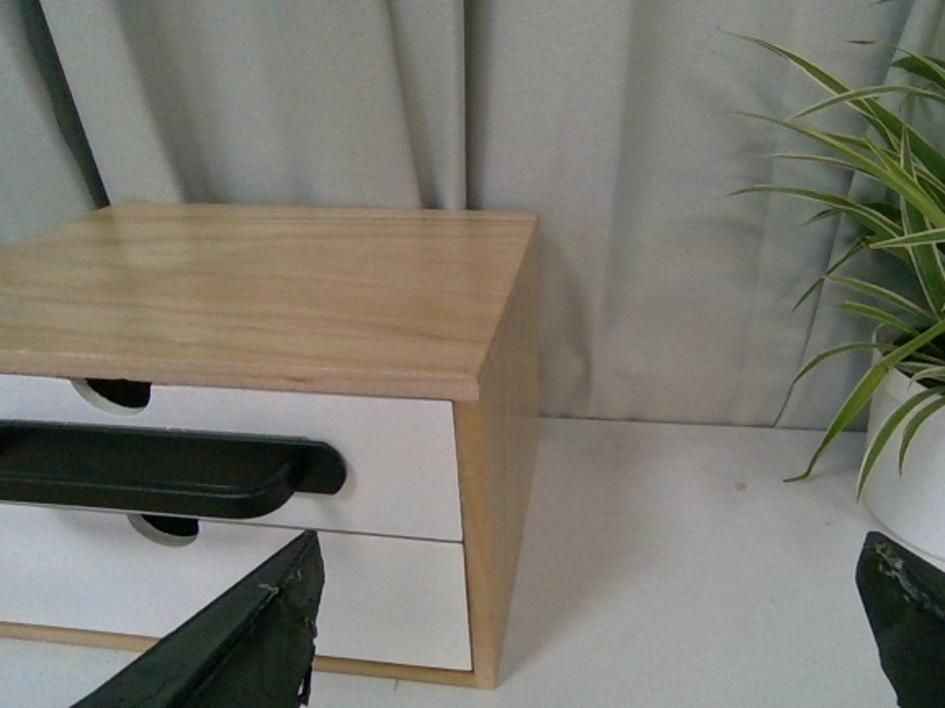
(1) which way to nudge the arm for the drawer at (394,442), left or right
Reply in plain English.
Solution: Left!
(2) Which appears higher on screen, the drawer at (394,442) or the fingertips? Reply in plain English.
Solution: The drawer at (394,442) is higher in the photo.
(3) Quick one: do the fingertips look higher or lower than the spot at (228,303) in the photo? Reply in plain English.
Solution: The fingertips are lower in the photo.
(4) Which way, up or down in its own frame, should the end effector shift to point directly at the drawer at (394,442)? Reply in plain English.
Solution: Go down.
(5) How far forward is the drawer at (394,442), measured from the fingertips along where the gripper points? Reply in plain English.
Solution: That'd be 0.170 meters.
